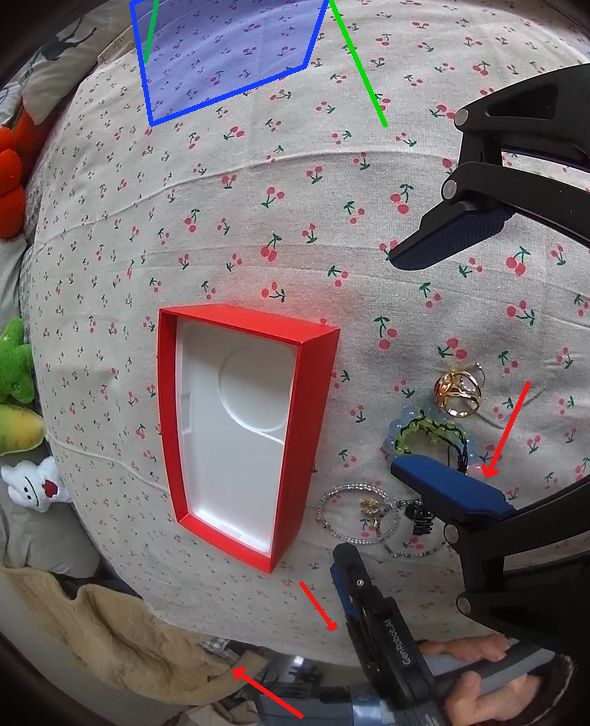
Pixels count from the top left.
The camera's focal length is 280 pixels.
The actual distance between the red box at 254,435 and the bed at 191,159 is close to 217 millimetres.
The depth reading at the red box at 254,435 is 160 millimetres.
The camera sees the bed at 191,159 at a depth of 164 millimetres.
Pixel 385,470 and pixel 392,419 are 38 millimetres apart.
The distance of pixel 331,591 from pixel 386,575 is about 66 millimetres.
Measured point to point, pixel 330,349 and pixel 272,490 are 97 millimetres apart.
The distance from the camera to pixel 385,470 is 175 millimetres.
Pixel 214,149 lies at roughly 158 millimetres from the camera.
